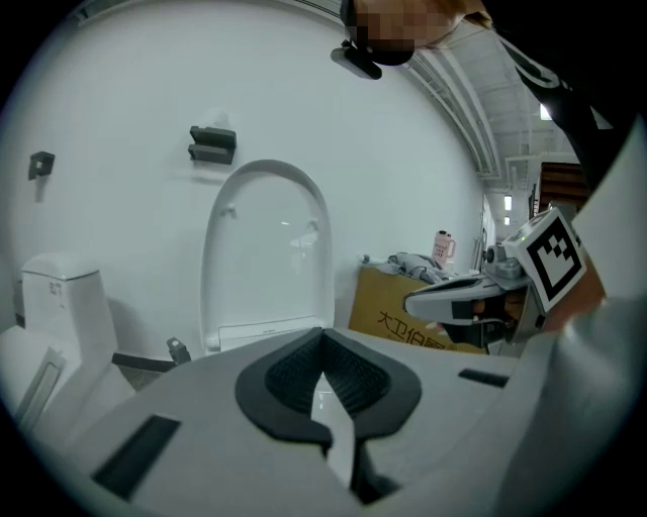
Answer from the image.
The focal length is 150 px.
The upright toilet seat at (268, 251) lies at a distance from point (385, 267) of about 53.0 cm.
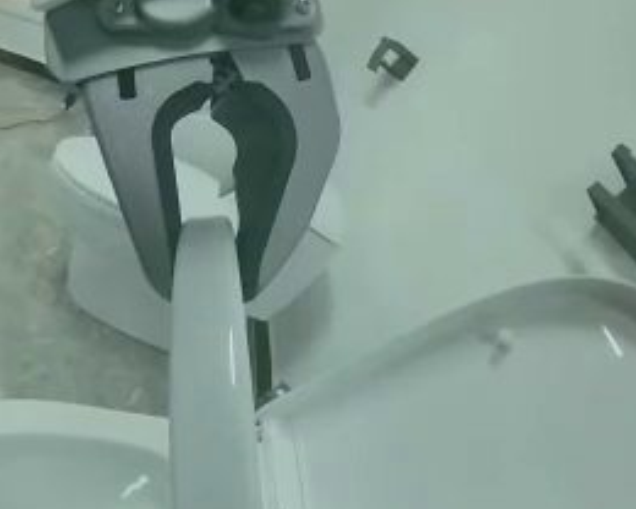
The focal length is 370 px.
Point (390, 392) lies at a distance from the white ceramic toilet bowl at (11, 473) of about 54.1 cm.
